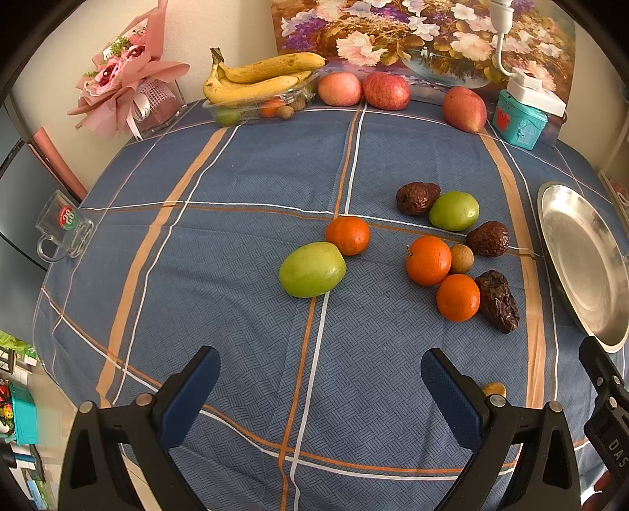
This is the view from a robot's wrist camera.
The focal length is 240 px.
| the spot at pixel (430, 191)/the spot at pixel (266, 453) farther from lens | the spot at pixel (430, 191) |
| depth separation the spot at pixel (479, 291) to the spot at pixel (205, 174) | 145 mm |
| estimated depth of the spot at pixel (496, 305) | 140 mm |
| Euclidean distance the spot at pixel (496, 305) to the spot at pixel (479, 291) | 20 mm |
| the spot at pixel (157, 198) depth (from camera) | 286 mm |
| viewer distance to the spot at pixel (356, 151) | 270 mm |
